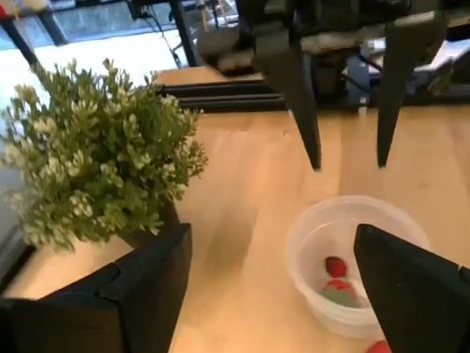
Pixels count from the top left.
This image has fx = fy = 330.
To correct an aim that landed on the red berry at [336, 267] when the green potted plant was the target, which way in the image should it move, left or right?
left
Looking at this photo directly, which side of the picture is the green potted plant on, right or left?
left
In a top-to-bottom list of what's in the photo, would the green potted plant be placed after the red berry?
no
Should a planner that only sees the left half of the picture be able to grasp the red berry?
no
